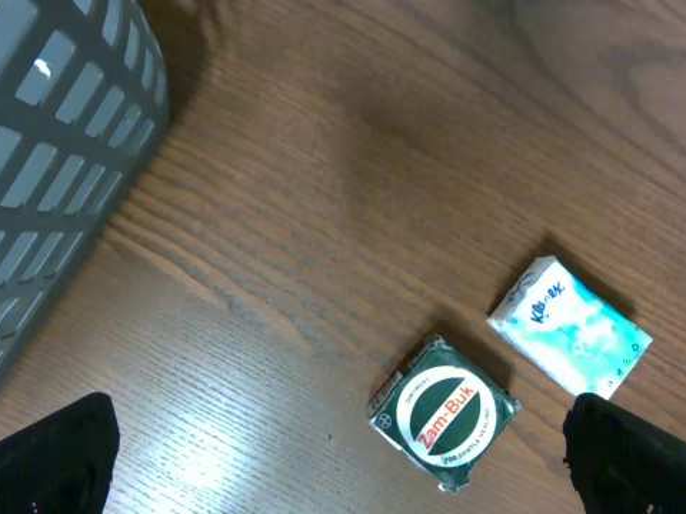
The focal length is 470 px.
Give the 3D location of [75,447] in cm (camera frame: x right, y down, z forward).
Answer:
(-4.9, 3.5, 8.3)

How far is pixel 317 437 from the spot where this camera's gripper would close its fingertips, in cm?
20.4

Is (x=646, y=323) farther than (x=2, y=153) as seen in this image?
Yes

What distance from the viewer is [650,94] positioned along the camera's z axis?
0.971 ft

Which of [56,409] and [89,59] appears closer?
[89,59]

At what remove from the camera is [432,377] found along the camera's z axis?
0.262 metres

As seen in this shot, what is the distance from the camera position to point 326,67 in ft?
0.952

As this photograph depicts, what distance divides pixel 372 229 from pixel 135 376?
17.1cm

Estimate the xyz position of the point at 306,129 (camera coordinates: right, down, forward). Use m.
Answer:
(-0.023, -0.080, 0.289)

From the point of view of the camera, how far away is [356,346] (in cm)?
28.6

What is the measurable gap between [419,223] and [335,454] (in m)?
0.152

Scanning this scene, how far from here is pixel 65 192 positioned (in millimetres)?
205

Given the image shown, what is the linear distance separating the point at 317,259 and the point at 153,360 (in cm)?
11.8

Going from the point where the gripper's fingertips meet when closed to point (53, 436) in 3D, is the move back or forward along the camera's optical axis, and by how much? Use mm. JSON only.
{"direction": "back", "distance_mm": 17}

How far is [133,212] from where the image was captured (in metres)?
0.284

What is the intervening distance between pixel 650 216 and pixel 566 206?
55mm

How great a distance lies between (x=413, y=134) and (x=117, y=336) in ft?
0.725

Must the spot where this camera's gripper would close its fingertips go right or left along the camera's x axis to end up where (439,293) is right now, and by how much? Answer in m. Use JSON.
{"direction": "right", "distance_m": 0.062}

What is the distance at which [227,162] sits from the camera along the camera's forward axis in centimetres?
28.6

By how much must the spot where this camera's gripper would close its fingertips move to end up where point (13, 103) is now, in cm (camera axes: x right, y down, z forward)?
(-9.9, -8.1, 4.5)

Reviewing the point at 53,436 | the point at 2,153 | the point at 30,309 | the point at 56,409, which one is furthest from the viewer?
the point at 56,409

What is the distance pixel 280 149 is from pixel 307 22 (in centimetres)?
8.3

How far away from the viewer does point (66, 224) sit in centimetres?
22.8

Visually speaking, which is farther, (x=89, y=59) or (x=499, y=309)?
(x=499, y=309)

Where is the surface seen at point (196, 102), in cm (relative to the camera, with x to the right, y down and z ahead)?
(-9.1, -9.6, 28.7)

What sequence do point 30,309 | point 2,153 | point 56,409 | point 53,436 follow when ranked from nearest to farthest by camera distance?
point 53,436 → point 2,153 → point 30,309 → point 56,409

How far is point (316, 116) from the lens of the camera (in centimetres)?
28.9
